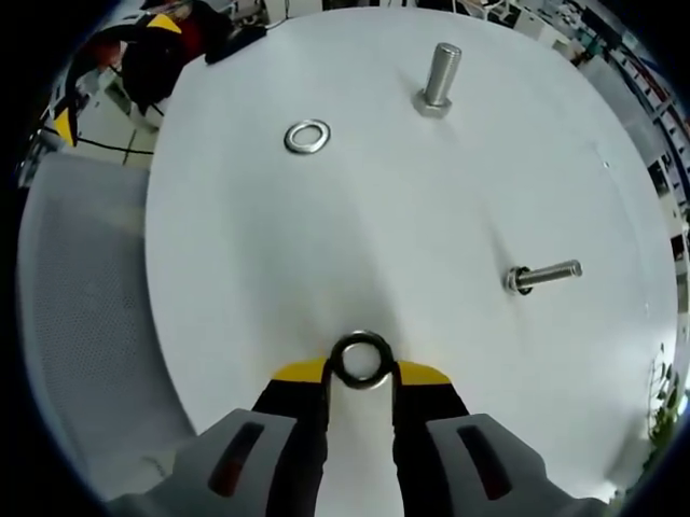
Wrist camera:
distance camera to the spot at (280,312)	13 centimeters
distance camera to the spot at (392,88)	16 centimeters
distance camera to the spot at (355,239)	14 centimeters
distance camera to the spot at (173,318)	13 centimeters
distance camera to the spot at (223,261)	14 centimeters
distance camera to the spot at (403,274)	13 centimeters
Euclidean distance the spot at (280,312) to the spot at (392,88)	21 centimeters
